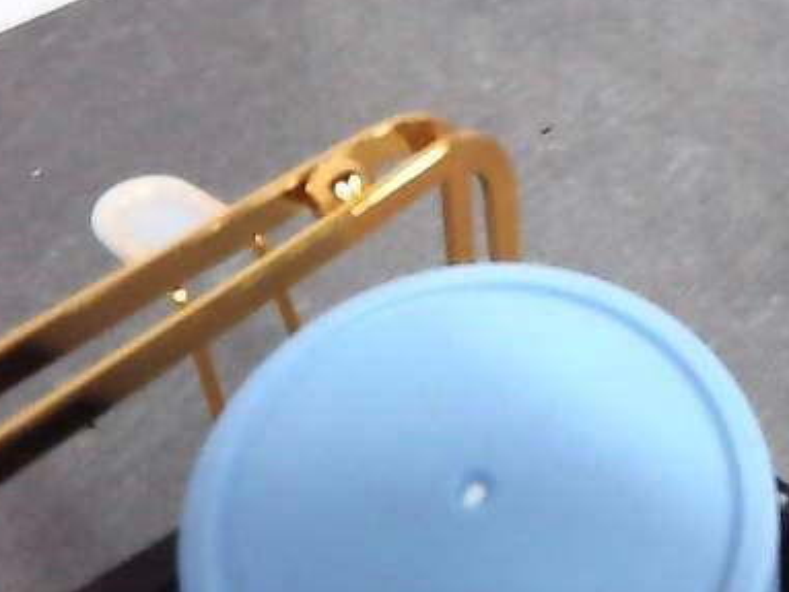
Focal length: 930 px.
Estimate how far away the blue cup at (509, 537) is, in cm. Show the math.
Physical size ≈ 5.5 cm
Edges: (180, 537), (777, 537)
Apparent size = 777 − 180 = 597 px
Distance = focal length × physical size ÷ apparent size = 930 × 5.5 ÷ 597 = 8.6 cm
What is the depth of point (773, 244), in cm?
36.9
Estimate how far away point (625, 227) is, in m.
0.380
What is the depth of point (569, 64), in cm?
46.4
